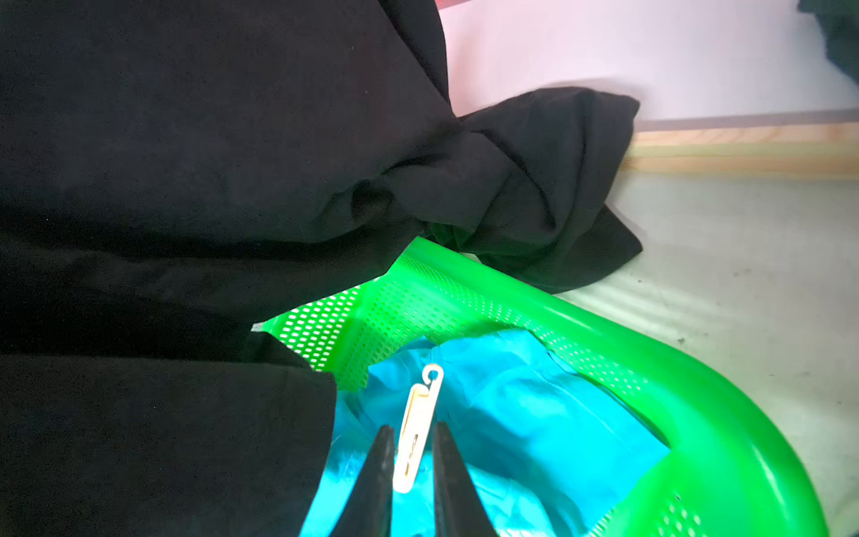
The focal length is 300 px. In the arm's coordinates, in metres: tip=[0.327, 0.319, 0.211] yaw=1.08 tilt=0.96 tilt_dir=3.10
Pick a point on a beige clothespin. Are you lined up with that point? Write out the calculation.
Beige clothespin: pixel (415, 432)
Going straight down, the gripper lands at: (531, 413)
Error right in the image: about 0.000 m
Error up in the image: about 0.002 m
Image right, in the arm's axes = (cos(yaw), sin(yaw)) = (cos(1.08), sin(1.08)) = (0.471, 0.882)
Image up, in the arm's axes = (-sin(yaw), cos(yaw)) = (-0.882, 0.471)
Move = error right * image right + error up * image up = 0.000 * (0.471, 0.882) + 0.002 * (-0.882, 0.471) = (-0.002, 0.001) m
Target = tip + move = (0.327, 0.319) + (-0.002, 0.001) = (0.325, 0.320) m
Distance to move = sqrt((-0.002)^2 + 0.001^2) = 0.002 m
Lined up (within 0.02 m)? 0.002 < 0.02, so yes
